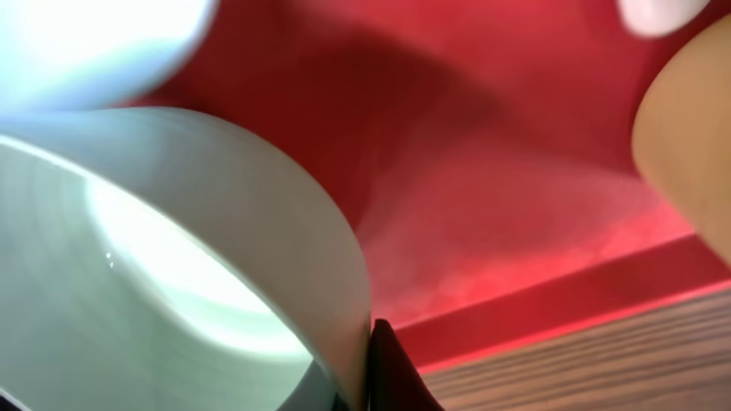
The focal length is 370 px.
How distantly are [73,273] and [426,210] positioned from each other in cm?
11.2

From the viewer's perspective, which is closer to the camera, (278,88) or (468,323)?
(278,88)

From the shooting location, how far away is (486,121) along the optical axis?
0.112 metres

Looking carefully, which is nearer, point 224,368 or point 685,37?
point 685,37

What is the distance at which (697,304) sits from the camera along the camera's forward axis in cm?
15.8

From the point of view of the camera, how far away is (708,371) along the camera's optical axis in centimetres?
18.4

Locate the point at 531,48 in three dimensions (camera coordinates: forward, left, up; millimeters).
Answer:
(101, -45, 44)

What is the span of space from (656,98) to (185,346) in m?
0.167

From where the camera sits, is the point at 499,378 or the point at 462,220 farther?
the point at 499,378

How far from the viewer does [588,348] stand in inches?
6.85

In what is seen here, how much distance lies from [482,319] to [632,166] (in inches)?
3.02

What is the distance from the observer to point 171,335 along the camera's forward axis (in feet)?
0.425

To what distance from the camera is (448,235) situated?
5.32 inches

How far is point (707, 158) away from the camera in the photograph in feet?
0.264

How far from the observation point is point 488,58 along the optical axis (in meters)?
0.103

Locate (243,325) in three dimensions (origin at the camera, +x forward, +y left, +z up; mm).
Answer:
(136, 45, -44)

